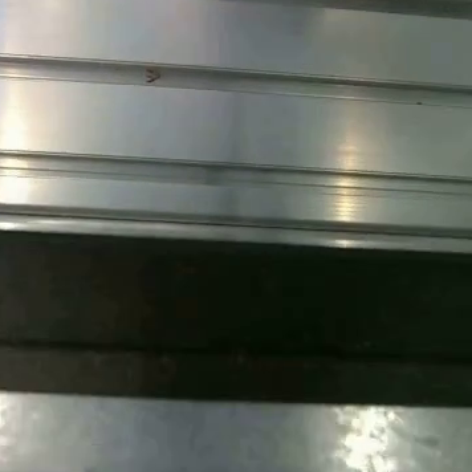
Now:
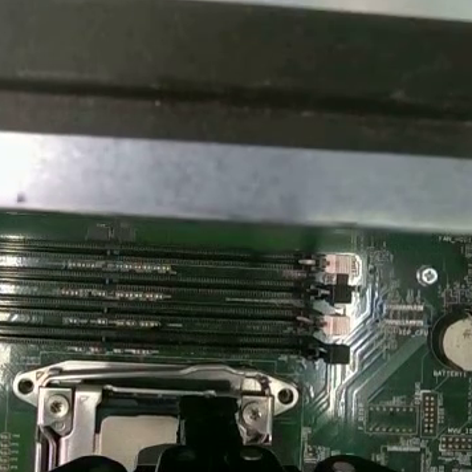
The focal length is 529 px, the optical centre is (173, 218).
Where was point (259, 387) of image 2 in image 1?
hidden
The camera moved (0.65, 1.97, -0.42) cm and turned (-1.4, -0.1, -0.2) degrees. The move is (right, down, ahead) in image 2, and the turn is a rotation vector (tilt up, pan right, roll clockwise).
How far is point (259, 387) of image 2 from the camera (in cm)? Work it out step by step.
Match in image 1: hidden, so can't triangulate
Depth by eye ≈ 18.9 cm
